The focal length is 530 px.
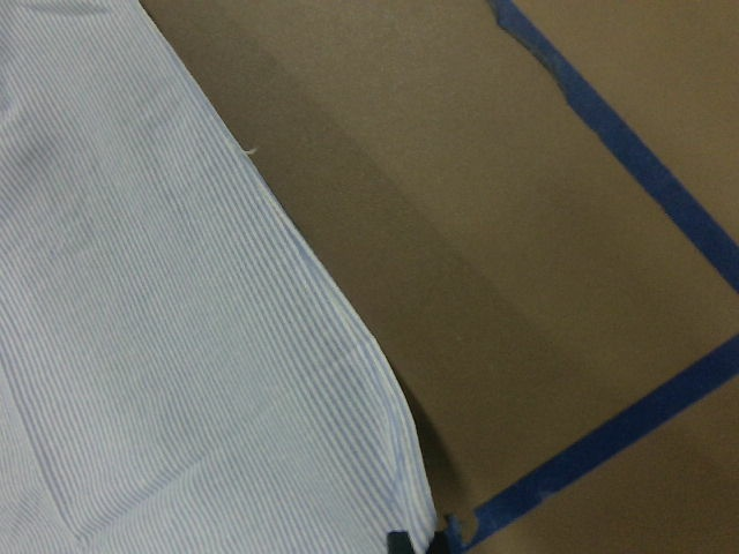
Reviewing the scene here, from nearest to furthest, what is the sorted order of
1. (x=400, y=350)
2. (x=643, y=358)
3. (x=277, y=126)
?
(x=643, y=358)
(x=400, y=350)
(x=277, y=126)

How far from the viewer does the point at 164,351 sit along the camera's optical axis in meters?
0.222

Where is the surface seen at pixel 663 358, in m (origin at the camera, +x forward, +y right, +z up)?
(0.178, 0.097, -0.028)

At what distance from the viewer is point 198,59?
240mm

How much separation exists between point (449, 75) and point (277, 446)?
156 millimetres

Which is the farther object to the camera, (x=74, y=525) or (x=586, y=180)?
(x=74, y=525)

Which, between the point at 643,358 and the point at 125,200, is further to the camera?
the point at 125,200

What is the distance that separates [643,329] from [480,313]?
0.054 metres

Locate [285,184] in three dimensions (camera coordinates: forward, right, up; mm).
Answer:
(222, -35, 38)

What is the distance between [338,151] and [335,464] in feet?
0.396

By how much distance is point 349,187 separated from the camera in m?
0.214

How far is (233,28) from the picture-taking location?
0.777ft

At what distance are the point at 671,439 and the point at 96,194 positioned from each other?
248 millimetres

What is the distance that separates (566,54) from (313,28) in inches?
4.07

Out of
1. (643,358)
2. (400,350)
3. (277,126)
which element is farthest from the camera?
(277,126)

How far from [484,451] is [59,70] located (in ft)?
0.836

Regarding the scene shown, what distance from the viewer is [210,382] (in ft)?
0.702

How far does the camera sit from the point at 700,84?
7.23 inches

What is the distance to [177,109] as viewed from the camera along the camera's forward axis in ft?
0.784

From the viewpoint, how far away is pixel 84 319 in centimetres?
23.3

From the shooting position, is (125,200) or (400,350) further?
(125,200)

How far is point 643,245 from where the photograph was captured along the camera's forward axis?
0.183 metres

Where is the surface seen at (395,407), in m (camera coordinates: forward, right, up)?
(0.189, 0.009, -0.047)
